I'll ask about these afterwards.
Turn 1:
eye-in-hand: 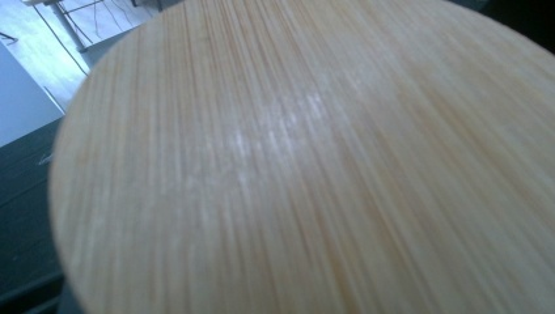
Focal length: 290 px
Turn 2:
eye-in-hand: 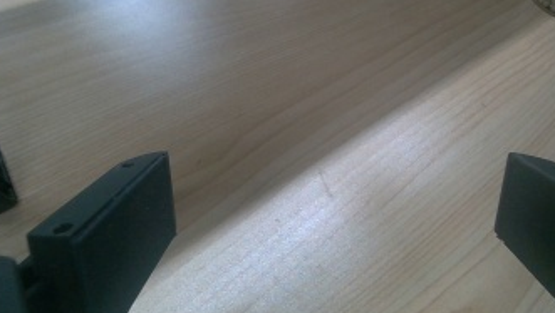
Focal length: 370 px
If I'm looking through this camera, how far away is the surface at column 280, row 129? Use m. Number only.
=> 0.19
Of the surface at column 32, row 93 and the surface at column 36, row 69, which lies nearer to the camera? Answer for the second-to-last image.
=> surface at column 32, row 93
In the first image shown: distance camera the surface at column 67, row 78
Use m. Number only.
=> 2.00
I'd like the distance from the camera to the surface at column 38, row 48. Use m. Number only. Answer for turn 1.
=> 2.26
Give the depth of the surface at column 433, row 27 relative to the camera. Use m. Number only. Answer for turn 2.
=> 0.25
